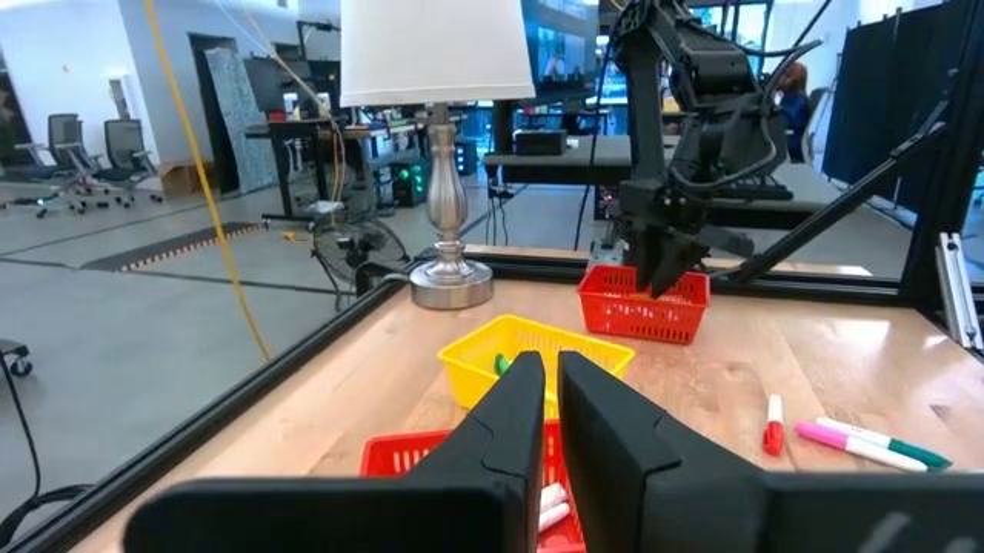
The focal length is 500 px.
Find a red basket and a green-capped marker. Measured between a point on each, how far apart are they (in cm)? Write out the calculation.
Red basket: at (623, 314), depth ~ 60.3 cm
Green-capped marker: at (863, 435), depth ~ 40.9 cm
Offset in the image plane ~ 17.5 cm
Depth offset = 60.3 - 40.9 = 19.4 cm
Distance = sqrt(offset in the image plane**2 + depth offset**2) = sqrt(17.5**2 + 19.4**2) = 26.1 cm
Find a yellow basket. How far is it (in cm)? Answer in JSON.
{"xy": [511, 335], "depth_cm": 54.3}
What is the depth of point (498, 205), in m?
1.405
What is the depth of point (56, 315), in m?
2.785
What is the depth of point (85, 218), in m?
5.054
